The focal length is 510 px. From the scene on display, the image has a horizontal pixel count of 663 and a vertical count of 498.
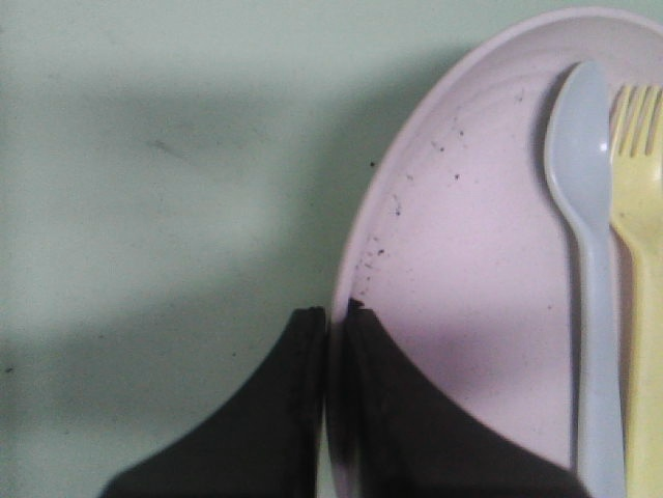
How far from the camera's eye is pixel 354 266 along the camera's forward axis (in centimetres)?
14.0

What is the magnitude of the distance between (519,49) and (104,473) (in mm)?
178

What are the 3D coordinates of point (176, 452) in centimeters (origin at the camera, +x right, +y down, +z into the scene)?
(-1.9, 2.8, 6.4)

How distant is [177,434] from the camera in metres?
0.151

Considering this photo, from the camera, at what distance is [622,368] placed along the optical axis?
0.632 feet

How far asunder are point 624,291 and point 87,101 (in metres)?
0.202

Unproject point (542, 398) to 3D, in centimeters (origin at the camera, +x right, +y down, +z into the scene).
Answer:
(7.4, 6.1, 18.1)

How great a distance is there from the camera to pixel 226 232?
0.547 feet

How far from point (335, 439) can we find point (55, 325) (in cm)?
8.8

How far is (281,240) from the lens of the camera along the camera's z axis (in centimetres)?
17.2

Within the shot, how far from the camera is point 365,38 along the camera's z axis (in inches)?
7.69

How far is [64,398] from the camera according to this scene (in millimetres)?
144

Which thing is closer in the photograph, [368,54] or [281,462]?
[281,462]

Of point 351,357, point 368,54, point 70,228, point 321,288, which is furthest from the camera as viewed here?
point 368,54

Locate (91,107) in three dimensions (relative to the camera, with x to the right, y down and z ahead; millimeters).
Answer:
(-76, -37, 161)

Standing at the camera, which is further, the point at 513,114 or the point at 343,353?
the point at 513,114

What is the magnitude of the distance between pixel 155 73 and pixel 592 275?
0.169 metres

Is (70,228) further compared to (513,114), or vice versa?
(513,114)

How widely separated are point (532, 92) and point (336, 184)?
76 mm

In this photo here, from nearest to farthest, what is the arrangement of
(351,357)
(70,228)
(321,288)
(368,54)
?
(351,357), (70,228), (321,288), (368,54)

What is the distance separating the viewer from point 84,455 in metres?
0.143

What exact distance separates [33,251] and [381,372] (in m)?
0.114

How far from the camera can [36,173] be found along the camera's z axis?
153mm
